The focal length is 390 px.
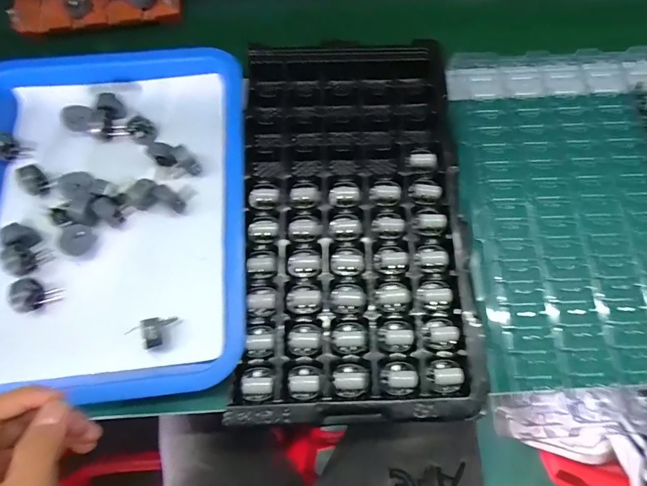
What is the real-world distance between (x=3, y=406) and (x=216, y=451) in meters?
0.288

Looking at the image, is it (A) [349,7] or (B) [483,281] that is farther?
(A) [349,7]

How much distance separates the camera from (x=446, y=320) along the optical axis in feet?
1.064

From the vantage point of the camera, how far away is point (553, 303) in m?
0.325

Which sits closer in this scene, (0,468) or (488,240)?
(0,468)

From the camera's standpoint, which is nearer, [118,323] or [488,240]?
[488,240]

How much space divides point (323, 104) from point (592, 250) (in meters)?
0.296

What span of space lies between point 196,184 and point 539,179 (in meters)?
0.335

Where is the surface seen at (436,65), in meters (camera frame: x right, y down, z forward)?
(0.115, -0.179, 0.385)

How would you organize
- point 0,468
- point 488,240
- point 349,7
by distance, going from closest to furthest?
1. point 0,468
2. point 488,240
3. point 349,7

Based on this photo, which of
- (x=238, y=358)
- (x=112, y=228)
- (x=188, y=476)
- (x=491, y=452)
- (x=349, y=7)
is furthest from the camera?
(x=349, y=7)

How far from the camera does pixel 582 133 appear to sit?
1.222 ft

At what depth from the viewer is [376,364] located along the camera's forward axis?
0.307 metres

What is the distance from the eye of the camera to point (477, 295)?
33.3cm

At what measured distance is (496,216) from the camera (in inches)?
13.94

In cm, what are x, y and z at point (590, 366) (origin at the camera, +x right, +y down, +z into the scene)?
(22.2, 10.3, 30.7)

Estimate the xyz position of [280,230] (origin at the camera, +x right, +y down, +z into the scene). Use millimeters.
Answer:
(-37, -11, 353)

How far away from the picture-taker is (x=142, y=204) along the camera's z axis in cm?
37.9

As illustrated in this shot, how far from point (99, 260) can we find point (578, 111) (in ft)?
1.610

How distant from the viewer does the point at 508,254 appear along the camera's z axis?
1.113 ft

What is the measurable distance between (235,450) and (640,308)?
464 millimetres

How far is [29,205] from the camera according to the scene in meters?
0.387

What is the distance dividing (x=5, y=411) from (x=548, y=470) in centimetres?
102.5
